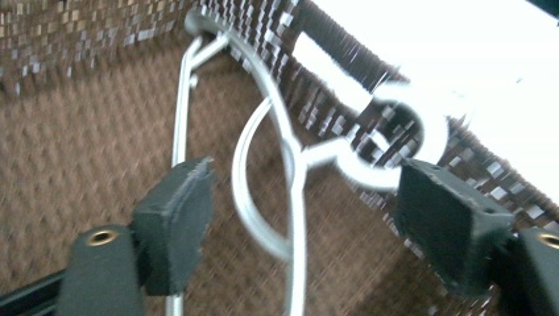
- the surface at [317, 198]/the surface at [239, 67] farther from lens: the surface at [239, 67]
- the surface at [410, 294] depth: 8.7 in
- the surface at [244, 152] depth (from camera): 8.3 in
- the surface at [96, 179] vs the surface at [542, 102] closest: the surface at [96, 179]
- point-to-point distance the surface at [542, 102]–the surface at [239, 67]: 16.6 in
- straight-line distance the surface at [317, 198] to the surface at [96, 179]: 7.0 in
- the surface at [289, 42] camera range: 9.3 in
